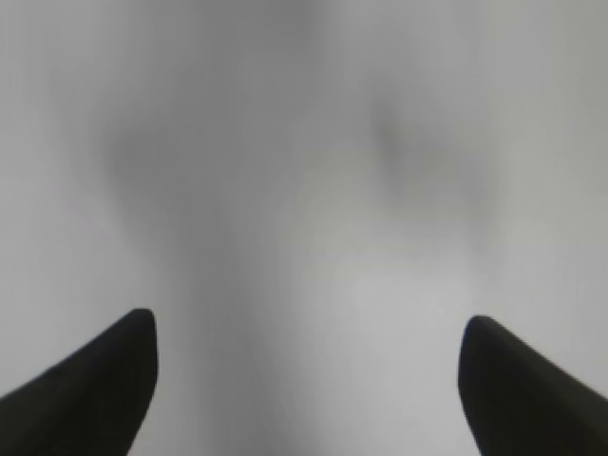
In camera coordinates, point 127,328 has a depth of ten centimetres.
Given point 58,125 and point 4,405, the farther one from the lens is point 58,125.
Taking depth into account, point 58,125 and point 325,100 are ten centimetres apart.
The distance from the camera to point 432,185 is seventeen centimetres.
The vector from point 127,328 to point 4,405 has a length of three centimetres.
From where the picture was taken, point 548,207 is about sixteen centimetres away.
